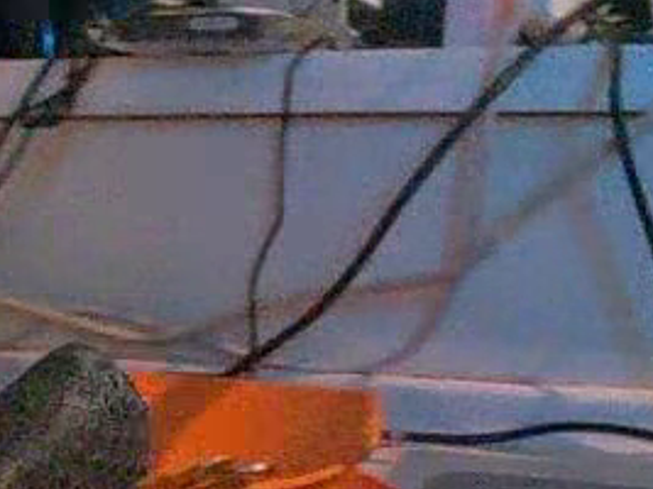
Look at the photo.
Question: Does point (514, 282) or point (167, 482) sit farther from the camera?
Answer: point (514, 282)

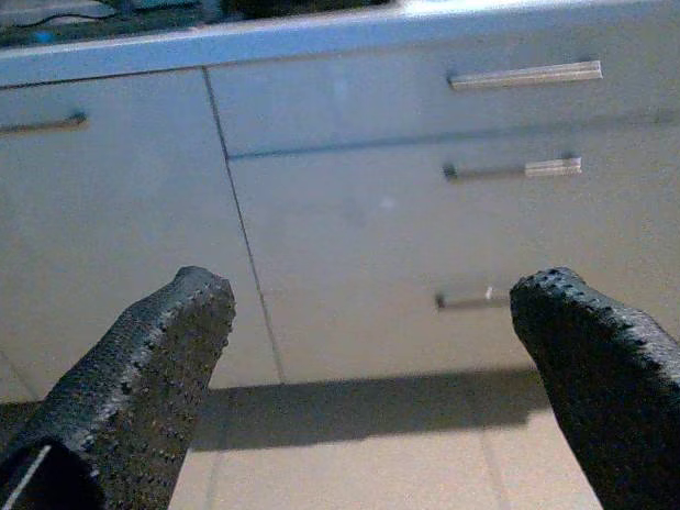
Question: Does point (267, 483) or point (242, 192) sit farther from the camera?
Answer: point (267, 483)

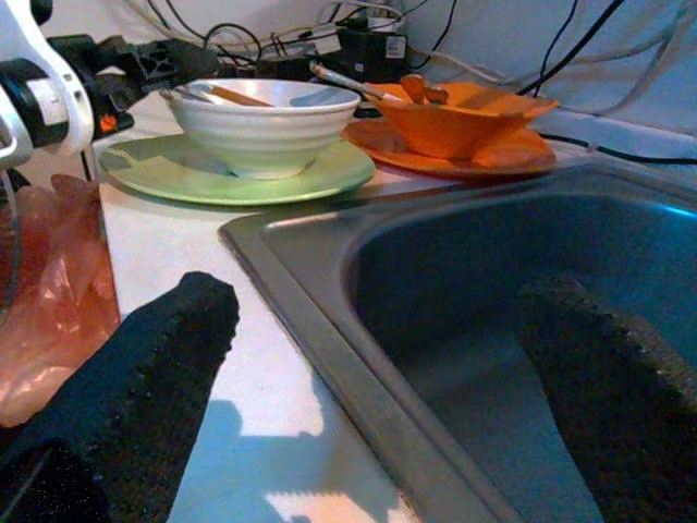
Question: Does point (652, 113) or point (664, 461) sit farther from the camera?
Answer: point (652, 113)

